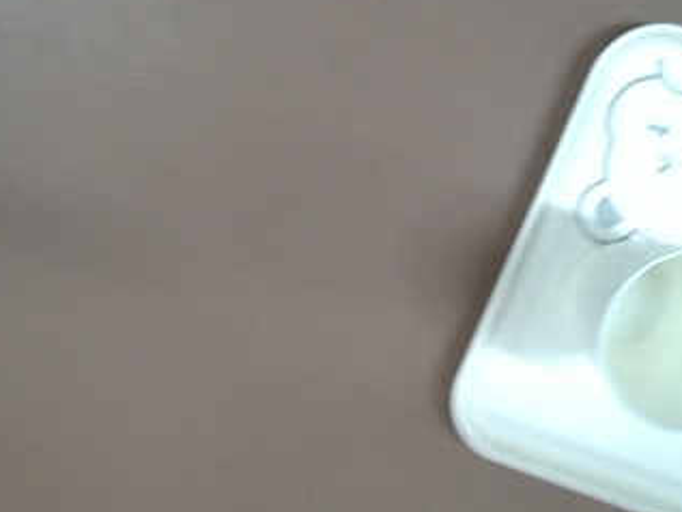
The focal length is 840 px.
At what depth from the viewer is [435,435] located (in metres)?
0.420

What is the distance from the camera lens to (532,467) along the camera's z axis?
412 millimetres

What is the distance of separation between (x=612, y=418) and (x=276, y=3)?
259mm

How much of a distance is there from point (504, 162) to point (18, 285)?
24.2 cm

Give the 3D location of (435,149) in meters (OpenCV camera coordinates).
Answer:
(0.045, -0.050, 0.398)

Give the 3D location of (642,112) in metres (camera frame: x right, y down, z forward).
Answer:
(0.141, -0.067, 0.394)

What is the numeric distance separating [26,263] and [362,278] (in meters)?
0.163

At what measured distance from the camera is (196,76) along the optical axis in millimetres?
390

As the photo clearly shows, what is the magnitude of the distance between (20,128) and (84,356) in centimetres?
11.4

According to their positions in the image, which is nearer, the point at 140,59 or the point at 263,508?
the point at 140,59

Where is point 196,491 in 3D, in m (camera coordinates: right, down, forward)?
(-0.074, 0.120, 0.421)

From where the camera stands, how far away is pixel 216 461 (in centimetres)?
41.9

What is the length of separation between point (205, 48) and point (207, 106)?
2.7cm

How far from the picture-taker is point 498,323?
0.407 metres

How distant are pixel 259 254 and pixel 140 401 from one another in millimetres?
95

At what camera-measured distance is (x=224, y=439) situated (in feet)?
1.371

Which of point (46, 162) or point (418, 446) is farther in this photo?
point (418, 446)

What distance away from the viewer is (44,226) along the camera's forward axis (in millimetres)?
399

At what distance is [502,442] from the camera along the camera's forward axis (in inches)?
16.27

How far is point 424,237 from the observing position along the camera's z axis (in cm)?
40.4

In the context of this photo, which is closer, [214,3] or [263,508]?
[214,3]
